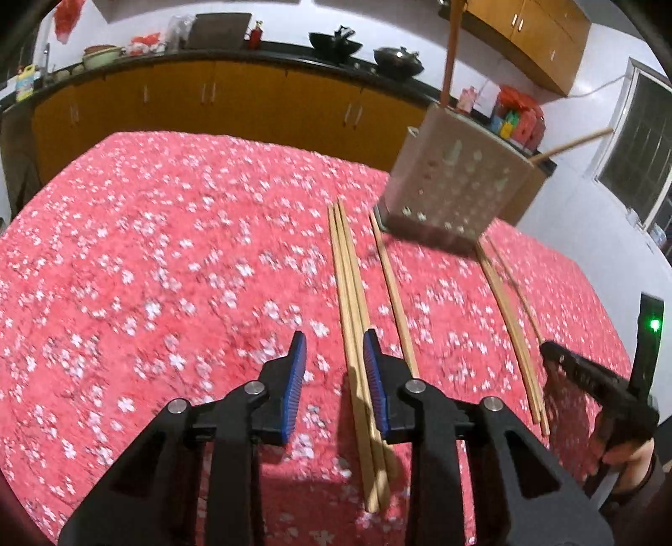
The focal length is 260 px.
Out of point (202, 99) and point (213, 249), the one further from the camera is point (202, 99).
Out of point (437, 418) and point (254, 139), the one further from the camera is point (254, 139).
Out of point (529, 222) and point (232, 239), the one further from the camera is point (529, 222).
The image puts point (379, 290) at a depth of 21 cm.
